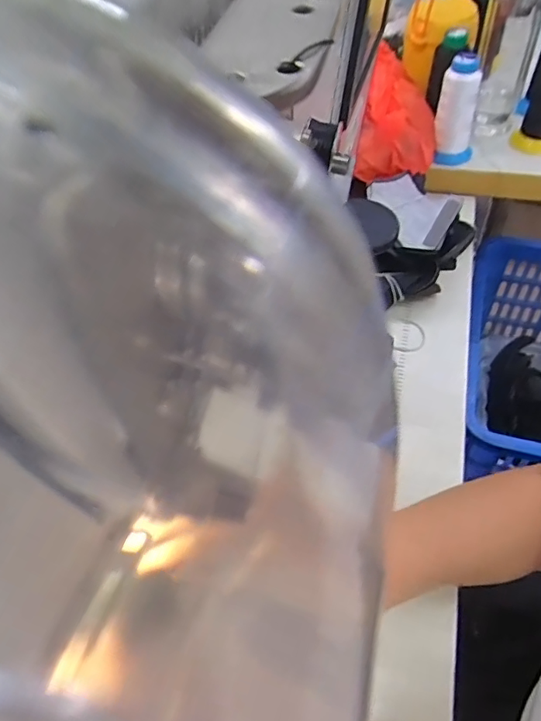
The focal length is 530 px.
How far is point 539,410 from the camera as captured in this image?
815 millimetres

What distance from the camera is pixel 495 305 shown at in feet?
3.241

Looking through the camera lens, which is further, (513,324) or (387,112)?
(513,324)

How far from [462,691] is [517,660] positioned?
0.052 metres

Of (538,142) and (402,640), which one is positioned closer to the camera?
(402,640)

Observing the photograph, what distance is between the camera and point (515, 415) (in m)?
0.832

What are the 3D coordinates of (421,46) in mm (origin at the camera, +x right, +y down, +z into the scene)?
(206, -430, 722)

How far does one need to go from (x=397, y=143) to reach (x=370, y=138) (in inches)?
1.34

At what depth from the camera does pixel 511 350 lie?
90.6cm

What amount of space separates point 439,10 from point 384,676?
31.02 inches

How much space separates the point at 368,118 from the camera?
0.687m

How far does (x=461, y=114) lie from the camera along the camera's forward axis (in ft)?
2.208

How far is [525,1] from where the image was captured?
618 millimetres

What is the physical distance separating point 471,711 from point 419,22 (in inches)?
30.85

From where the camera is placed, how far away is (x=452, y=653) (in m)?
0.375

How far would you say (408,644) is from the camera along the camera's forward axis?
0.379m

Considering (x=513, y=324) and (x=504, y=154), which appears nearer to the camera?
(x=504, y=154)

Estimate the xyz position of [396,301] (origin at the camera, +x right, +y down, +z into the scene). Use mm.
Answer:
(138, -65, 580)

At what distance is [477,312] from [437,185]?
0.378 m

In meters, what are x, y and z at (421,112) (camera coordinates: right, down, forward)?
(0.191, -0.315, 0.668)

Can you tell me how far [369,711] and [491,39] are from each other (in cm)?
79.0

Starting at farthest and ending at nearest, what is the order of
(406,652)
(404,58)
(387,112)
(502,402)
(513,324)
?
(513,324) → (502,402) → (404,58) → (387,112) → (406,652)

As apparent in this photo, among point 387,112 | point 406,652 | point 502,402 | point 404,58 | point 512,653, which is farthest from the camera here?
point 502,402
